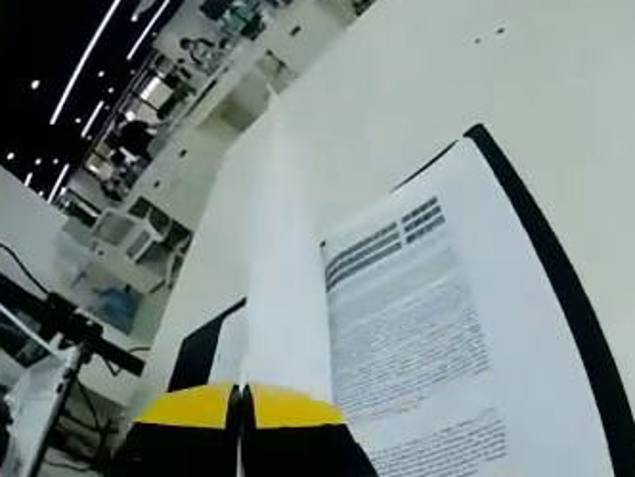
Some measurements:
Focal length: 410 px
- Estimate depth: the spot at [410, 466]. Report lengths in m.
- About 0.198 metres from the camera.
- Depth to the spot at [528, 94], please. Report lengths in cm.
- It's 30.5 centimetres away.
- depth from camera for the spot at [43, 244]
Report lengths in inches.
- Around 144.5 inches.
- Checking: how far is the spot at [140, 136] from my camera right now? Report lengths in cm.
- It's about 428.8 centimetres away.
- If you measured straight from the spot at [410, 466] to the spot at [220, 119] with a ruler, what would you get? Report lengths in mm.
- Around 2929 millimetres, point to point.
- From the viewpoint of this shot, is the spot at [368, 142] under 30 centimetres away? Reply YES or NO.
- NO
